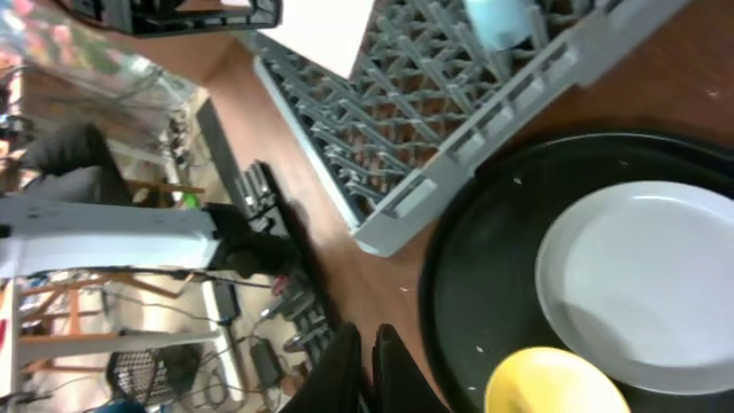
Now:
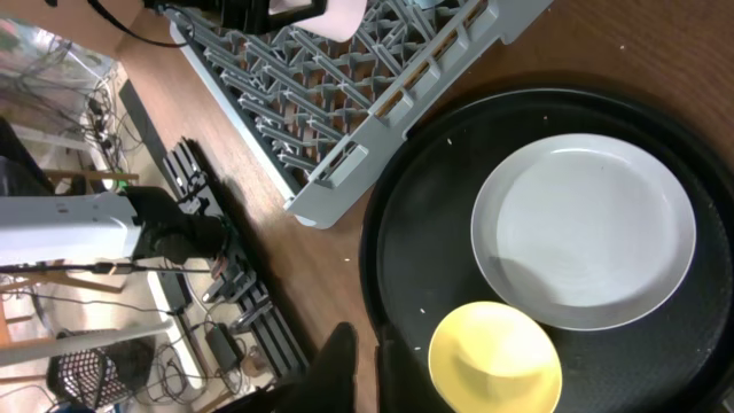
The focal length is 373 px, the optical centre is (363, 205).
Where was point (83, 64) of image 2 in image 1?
[170, 88]
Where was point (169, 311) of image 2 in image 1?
[218, 321]
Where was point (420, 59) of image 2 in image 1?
[494, 99]
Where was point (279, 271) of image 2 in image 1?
[336, 294]
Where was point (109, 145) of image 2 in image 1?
[182, 160]
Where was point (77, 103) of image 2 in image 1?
[159, 122]
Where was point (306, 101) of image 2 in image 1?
[377, 133]
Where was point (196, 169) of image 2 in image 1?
[266, 190]
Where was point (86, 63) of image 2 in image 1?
[172, 87]
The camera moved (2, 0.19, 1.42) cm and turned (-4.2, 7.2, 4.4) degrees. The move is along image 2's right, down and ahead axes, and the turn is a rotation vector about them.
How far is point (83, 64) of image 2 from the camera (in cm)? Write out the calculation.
Same point in image 1: (170, 88)
Lens distortion: small
With the camera's turn undone = (170, 88) rotated by (4.2, -7.2, -4.4) degrees = (89, 65)
Shift in x = 89 - 83 = 6 px, too small to triangulate
Estimated depth ≈ 218.2 cm
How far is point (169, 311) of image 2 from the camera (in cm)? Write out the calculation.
Same point in image 1: (218, 321)
Lens distortion: small
With the camera's turn undone = (218, 321) rotated by (4.2, -7.2, -4.4) degrees = (174, 310)
Shift in x = 174 - 169 = 5 px, too small to triangulate
Estimated depth ≈ 173.1 cm
